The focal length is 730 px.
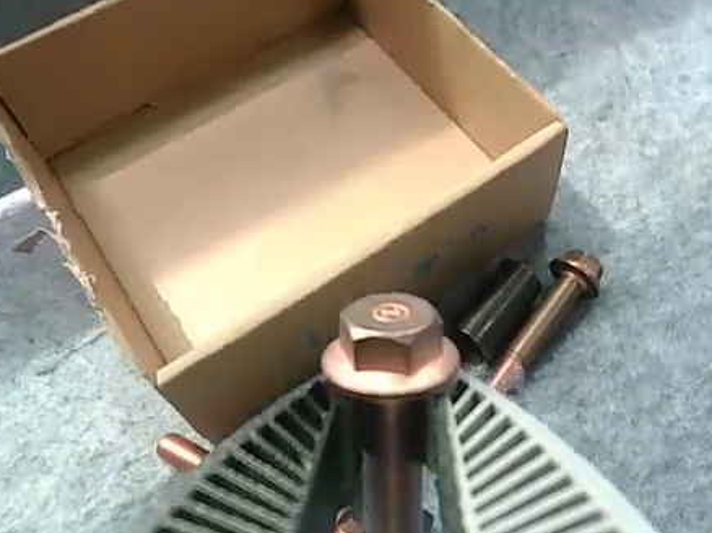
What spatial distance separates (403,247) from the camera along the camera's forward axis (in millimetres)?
229

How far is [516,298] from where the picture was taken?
0.827ft

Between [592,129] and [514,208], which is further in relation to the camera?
[592,129]

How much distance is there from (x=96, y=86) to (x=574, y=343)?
0.697 feet

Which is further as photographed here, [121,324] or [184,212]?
[184,212]

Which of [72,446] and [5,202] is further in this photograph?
[5,202]

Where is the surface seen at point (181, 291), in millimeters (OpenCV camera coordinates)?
(-65, 9, 279)

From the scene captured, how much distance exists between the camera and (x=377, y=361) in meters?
0.12

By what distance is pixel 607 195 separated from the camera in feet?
0.94

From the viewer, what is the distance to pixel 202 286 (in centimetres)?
28.0

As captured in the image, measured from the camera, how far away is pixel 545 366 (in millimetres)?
253

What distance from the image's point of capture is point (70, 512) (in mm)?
245

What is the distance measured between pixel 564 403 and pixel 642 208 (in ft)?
0.29

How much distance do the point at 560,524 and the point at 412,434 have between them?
0.118 ft

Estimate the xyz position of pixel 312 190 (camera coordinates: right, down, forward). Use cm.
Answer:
(-1.7, -3.0, 29.7)

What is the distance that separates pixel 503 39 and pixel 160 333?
19.7cm

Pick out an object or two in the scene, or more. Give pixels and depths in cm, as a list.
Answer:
- upright bolt (390, 343): 11.6 cm

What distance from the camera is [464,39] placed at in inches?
10.62
